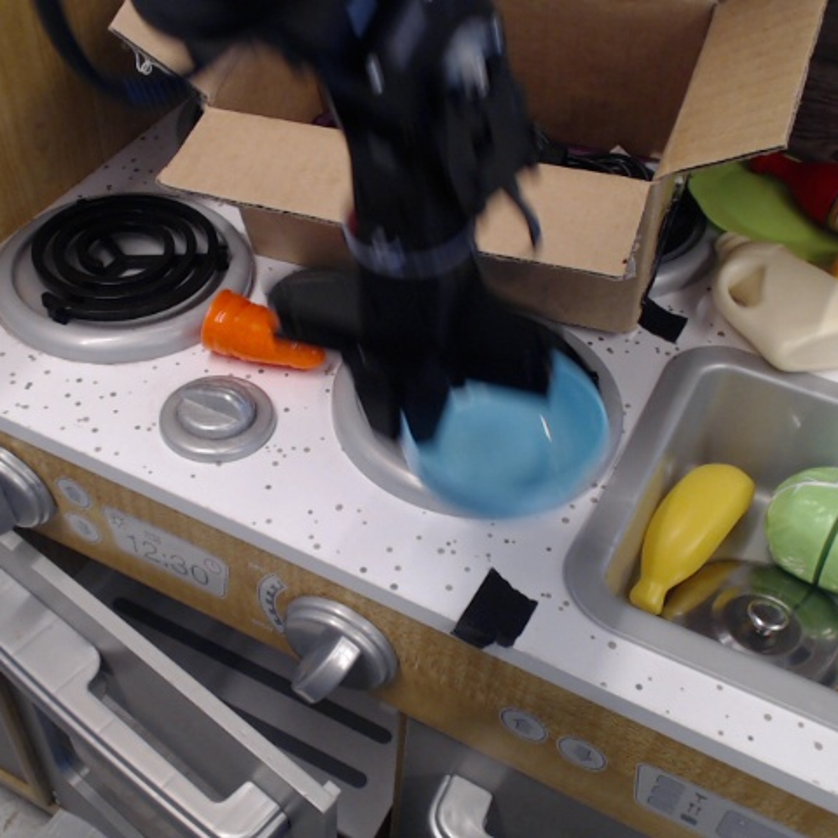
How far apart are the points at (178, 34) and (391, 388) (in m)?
0.194
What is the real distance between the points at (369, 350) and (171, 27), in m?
0.174
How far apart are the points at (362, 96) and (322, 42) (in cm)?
7.7
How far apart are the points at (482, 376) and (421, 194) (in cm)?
9.2
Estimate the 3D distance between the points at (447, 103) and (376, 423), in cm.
15.8
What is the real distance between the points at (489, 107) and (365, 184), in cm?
4.6
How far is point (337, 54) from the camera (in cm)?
23.0
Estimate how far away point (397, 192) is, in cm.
29.4
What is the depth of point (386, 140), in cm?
28.7
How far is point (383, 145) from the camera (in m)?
0.286
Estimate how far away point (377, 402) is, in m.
0.378
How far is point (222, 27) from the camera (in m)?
0.202
